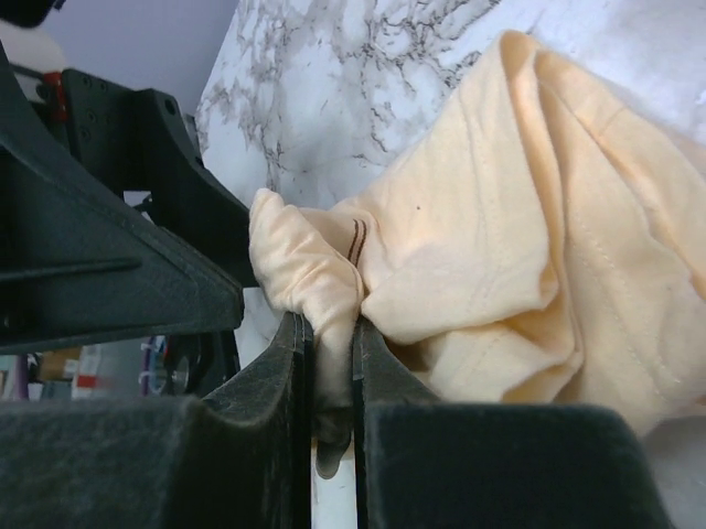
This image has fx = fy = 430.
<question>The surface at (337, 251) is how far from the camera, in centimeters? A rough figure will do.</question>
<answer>~14 cm.</answer>
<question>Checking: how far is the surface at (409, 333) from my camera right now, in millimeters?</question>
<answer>~118 mm.</answer>
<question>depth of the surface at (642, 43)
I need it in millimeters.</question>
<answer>~106 mm.</answer>
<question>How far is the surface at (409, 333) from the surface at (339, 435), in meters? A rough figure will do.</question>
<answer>~0.03 m.</answer>
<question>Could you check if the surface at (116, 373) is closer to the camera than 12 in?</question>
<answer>Nope.</answer>
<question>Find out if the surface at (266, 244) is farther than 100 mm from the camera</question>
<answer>Yep.</answer>
